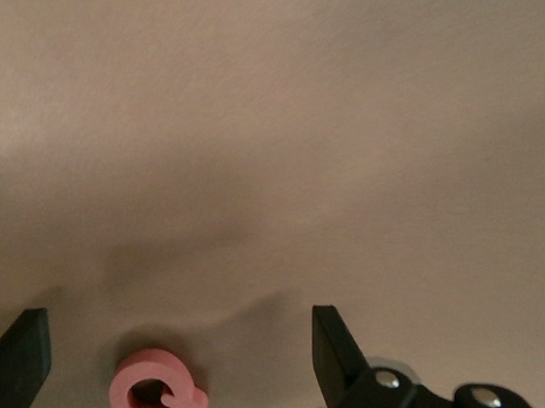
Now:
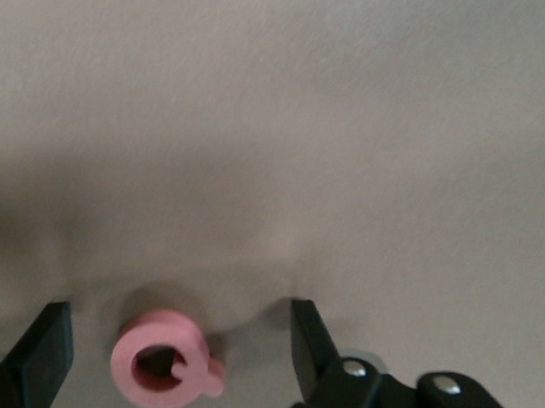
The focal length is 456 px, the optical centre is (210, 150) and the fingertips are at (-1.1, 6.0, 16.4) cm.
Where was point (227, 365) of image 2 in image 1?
[209, 392]
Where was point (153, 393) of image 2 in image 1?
out of view
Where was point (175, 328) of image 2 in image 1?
[163, 365]
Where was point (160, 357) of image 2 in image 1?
[151, 389]
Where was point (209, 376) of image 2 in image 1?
[194, 404]
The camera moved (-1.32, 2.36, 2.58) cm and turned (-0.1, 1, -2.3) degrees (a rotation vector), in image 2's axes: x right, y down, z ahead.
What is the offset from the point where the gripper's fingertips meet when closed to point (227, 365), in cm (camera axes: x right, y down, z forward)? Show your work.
Match in image 1: (209, 392)
Lens distortion: small
Corrected for the turn = (209, 392) rotated by (0.1, -1, 2.3) degrees = (191, 391)
Shift in x = 191 - 227 = -36 px
Pixels from centre = 191 - 210 = -19 px
Depth = (focal length * move right - pixels from centre * move ahead) / shift = (456 * (-1.32) - (-19) * 2.58) / (-36) = (-601.92 - (-49.02)) / (-36) = -552.9 / (-36) = 15.4 cm
Right of the camera = (x - centre x) * depth / focal length = (227 - 210) * 15.4 / 456 = 0.6 cm
Down from the camera = (y - centre y) * depth / focal length = (365 - 150) * 15.4 / 456 = 7.3 cm
From the fingertips = (right, down, depth) - fingertips = (0.6, 7.3, 15.4) - (-1.1, 6.0, 16.4) = (1.7, 1.3, -1.0) cm
Would the fingertips close on that exact spot? maybe
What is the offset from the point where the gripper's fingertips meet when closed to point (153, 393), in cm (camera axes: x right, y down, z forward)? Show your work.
Match in image 1: out of view, so can't triangulate
Depth by eye ≈ 15.5 cm
Right of the camera = (x - centre x) * depth / focal length = (153 - 210) * 15.5 / 456 = -1.9 cm
Down from the camera = (y - centre y) * depth / focal length = (393 - 150) * 15.5 / 456 = 8.3 cm
From the fingertips = (right, down, depth) - fingertips = (-1.9, 8.3, 15.5) - (-1.1, 6.0, 16.4) = (-0.8, 2.3, -0.9) cm
Would the fingertips close on that exact spot? no
